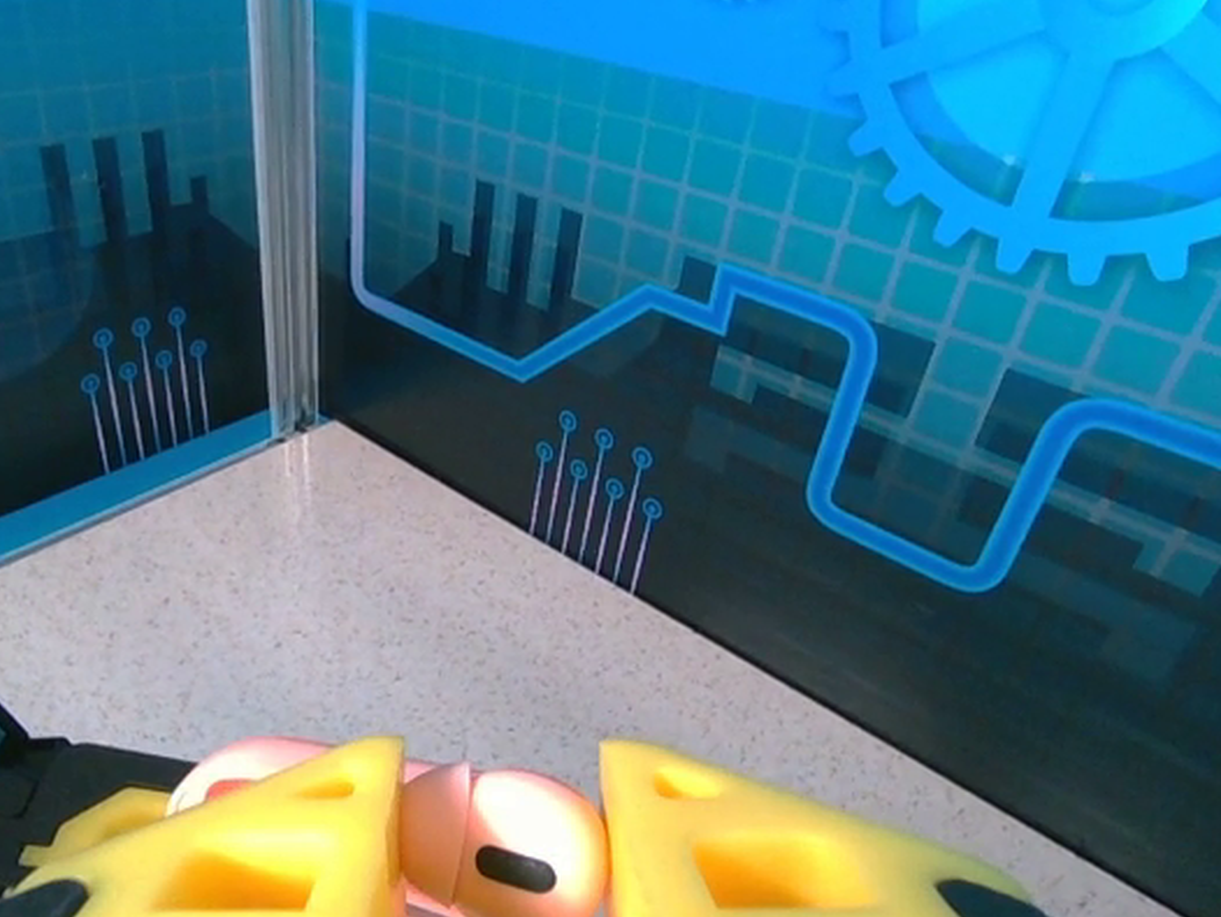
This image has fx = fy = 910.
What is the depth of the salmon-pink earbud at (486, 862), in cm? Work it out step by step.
Physical span ≈ 1.7 cm
Edges: (430, 895), (589, 803)
Span in pixels = √((589 - 430)² + (895 - 803)²) = 184 px
Depth = focal length × physical span / span in pixels = 910 × 1.7 / 184 = 8.4 cm
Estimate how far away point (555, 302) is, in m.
0.72
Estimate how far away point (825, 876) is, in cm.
6.8
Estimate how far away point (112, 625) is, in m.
0.69
